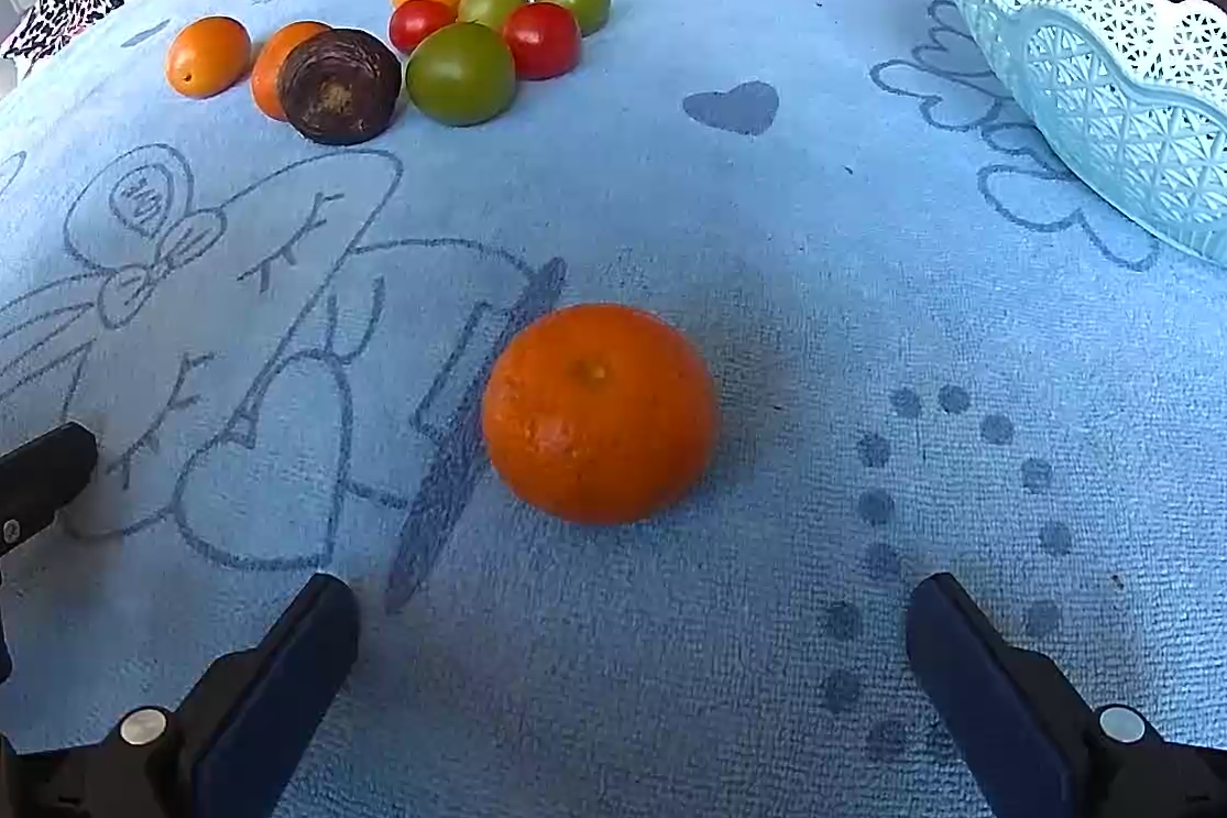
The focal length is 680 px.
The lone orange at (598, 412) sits 10.2 centimeters from the camera.
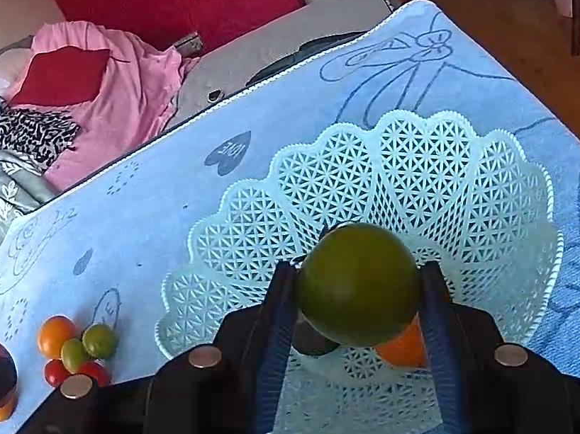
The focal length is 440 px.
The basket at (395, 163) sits 28.9 centimeters from the camera.
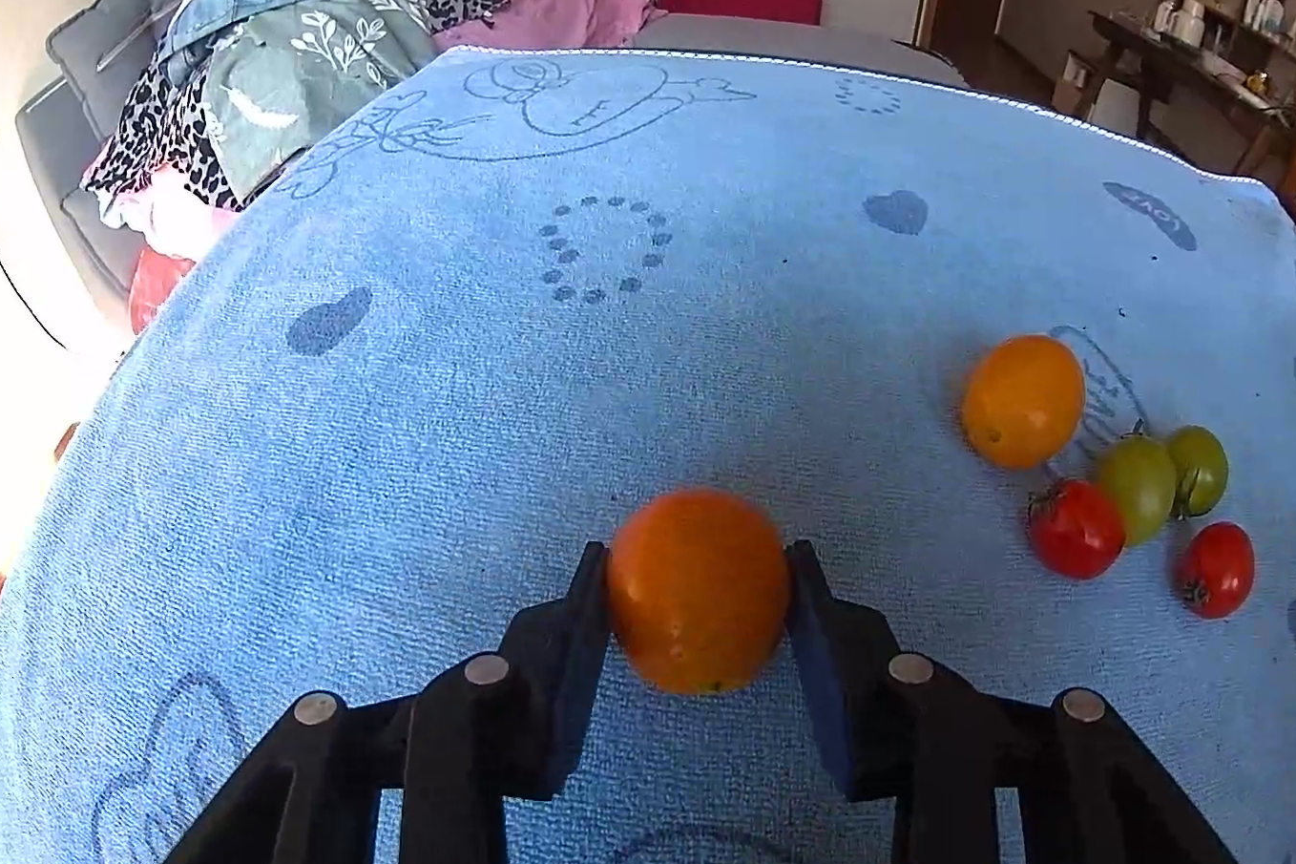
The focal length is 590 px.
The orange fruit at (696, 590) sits 10.0 centimeters from the camera.
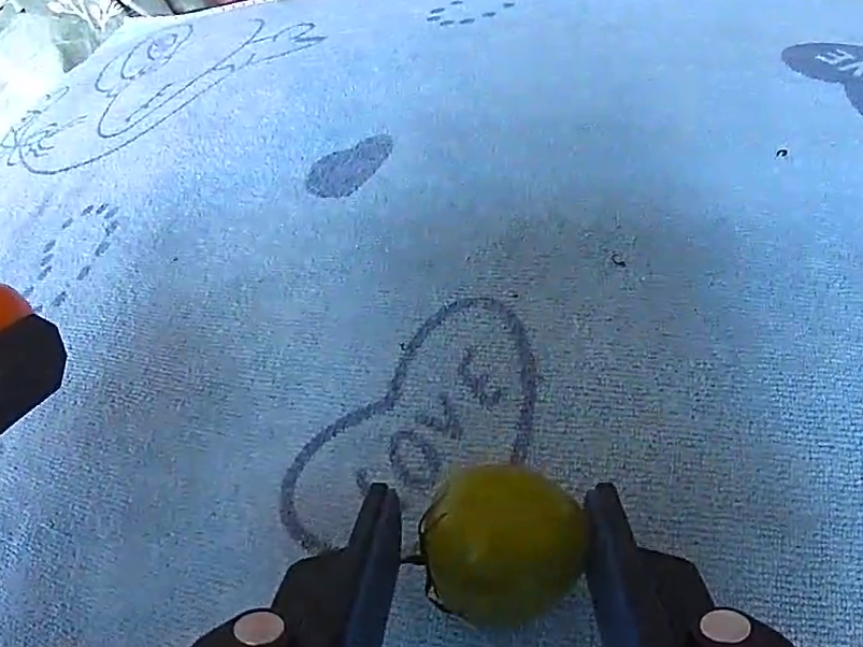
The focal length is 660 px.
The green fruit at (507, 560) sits 10.5 centimeters from the camera.
